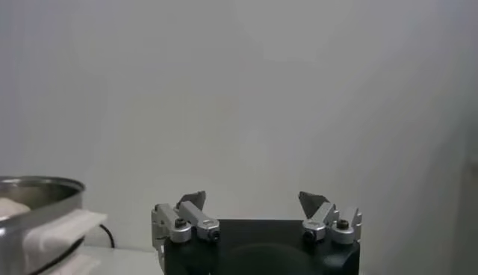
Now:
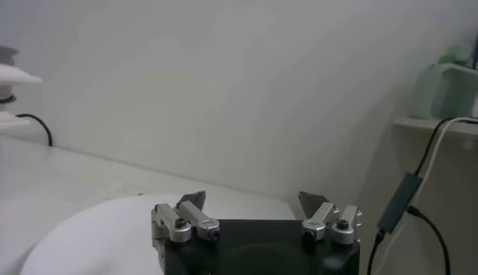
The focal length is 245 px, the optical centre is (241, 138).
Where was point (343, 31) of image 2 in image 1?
[385, 78]
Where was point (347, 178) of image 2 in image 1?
[433, 235]
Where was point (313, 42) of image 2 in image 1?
[354, 97]
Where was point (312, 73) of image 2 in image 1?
[361, 128]
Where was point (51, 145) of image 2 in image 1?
[113, 247]
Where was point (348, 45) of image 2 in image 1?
[393, 91]
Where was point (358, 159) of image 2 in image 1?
[439, 211]
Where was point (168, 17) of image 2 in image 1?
[204, 105]
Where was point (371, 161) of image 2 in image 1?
[458, 211]
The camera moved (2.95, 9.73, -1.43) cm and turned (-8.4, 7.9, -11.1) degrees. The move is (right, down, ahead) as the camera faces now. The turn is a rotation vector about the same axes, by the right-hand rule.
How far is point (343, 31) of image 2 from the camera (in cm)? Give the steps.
Match in image 1: (385, 78)
Lens distortion: small
With the camera's turn undone = (385, 78) rotated by (8.4, -7.9, 11.1) degrees = (359, 70)
Disparity in y = 70 - 31 = 39 px
Pixels from centre = 70 - 138 = -68 px
Depth = (focal length * move down - pixels from centre * move ahead) / disparity = (245 * 9.73 - (-68) * (-1.43)) / 39 = (2383.85 - 97.24) / 39 = 2286.61 / 39 = 58.6 cm
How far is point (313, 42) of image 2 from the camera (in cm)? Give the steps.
Match in image 1: (354, 97)
Lens distortion: small
With the camera's turn undone = (354, 97) rotated by (8.4, -7.9, 11.1) degrees = (327, 82)
Disparity in y = 82 - 42 = 40 px
Pixels from centre = 82 - 138 = -56 px
Depth = (focal length * move down - pixels from centre * move ahead) / disparity = (245 * 9.73 - (-56) * (-1.43)) / 40 = (2383.85 - 80.08) / 40 = 2303.77 / 40 = 57.6 cm
